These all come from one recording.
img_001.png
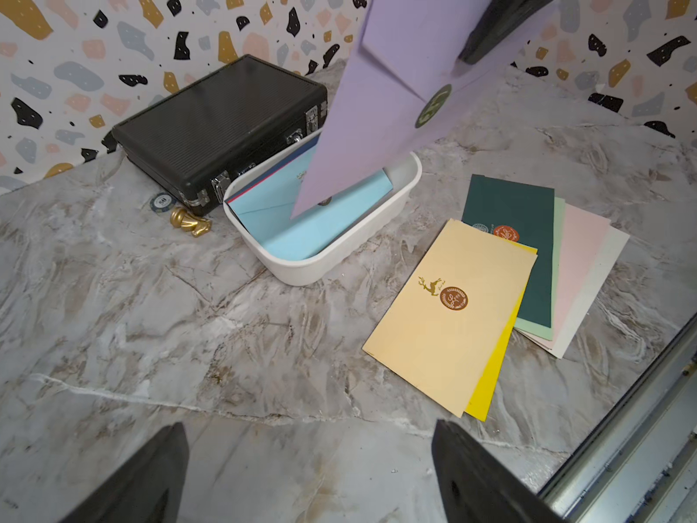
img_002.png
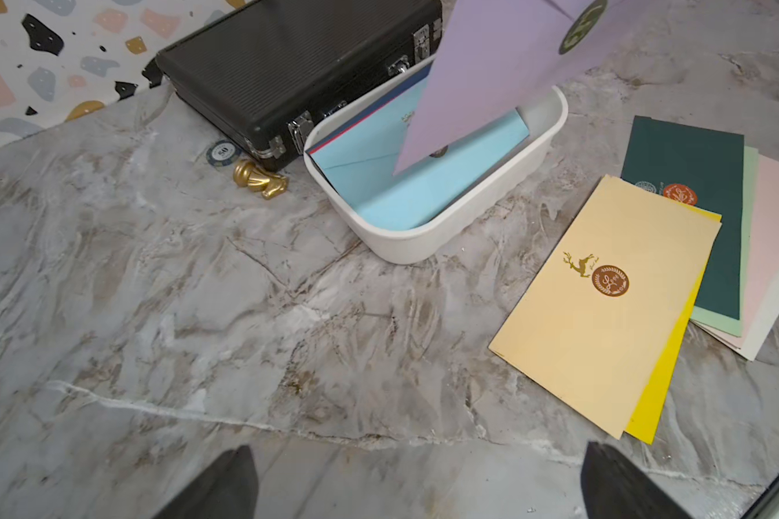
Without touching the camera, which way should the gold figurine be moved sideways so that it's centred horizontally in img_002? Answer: right
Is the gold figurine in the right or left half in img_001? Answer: left
